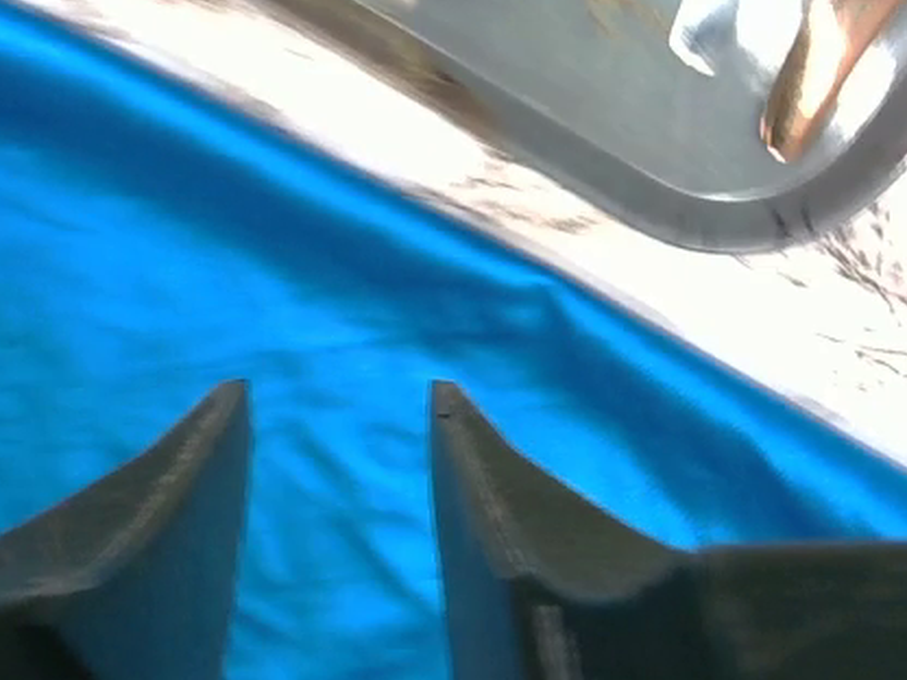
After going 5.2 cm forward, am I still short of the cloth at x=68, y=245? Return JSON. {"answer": true}
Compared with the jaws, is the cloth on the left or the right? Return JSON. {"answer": "left"}
